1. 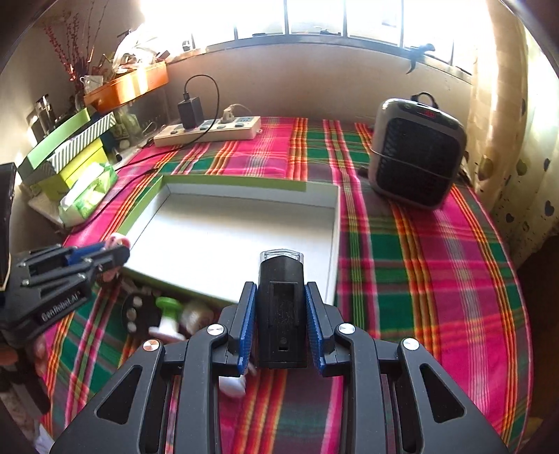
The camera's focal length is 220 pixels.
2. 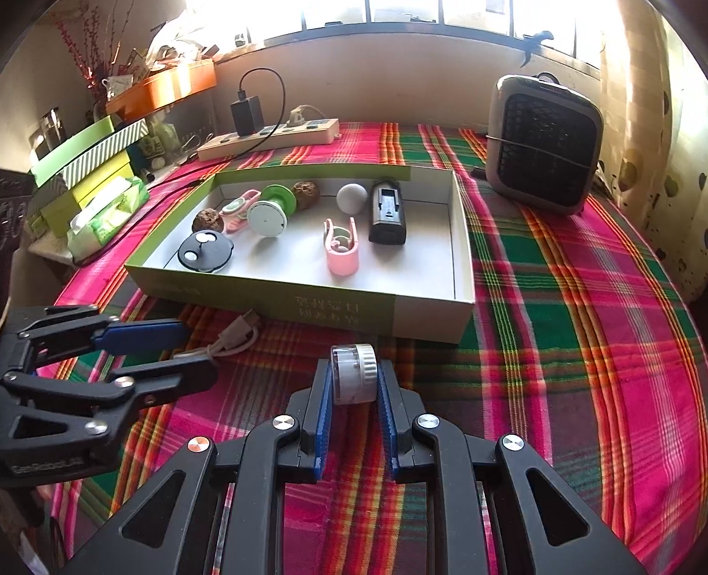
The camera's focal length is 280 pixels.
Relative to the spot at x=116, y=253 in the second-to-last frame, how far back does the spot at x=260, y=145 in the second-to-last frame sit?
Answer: 219 millimeters
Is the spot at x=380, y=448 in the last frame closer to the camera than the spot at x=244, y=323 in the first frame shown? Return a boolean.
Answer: false
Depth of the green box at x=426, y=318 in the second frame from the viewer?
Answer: 129 millimeters
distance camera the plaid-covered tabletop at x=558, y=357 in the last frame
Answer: 128 millimeters
